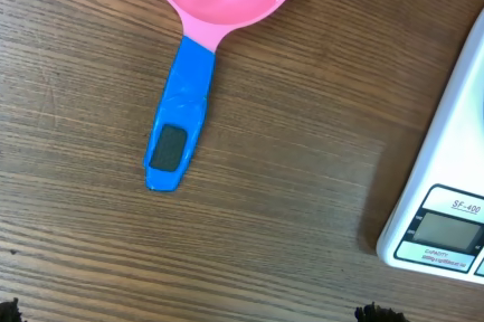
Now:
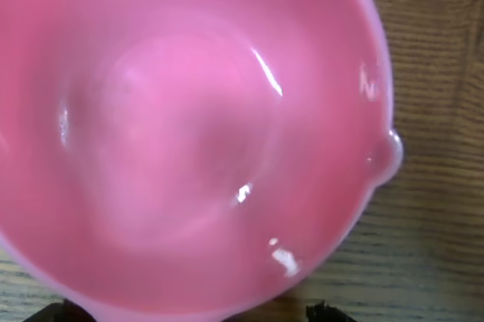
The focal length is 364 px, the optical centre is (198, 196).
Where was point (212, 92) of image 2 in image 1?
out of view
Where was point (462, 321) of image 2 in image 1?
[337, 89]
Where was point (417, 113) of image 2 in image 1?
out of view
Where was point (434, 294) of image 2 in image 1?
[326, 72]
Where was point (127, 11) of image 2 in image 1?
out of view
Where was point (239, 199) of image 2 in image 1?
out of view
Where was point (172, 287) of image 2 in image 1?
[210, 17]
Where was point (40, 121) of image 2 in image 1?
out of view
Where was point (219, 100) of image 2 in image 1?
out of view
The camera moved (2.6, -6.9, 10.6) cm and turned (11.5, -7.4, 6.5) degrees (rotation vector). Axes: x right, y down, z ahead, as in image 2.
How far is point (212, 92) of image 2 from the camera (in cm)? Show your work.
Match in image 1: out of view, so can't triangulate
Estimated depth ≈ 8.8 cm
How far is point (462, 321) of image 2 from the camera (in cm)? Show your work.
Match in image 1: (337, 89)
Lens distortion: small
With the camera's turn undone = (337, 89) rotated by (-11.5, 7.4, -6.5) degrees = (377, 143)
Shift in y = 143 - 321 = -178 px
Pixels from centre = 143 - 196 = -53 px
Depth = (focal length × move down - pixels from centre × move ahead) / shift = (364 × (-6.9) - (-53) × 10.6) / (-178) = (-2511.6 - (-561.8)) / (-178) = -1949.8 / (-178) = 11.0 cm
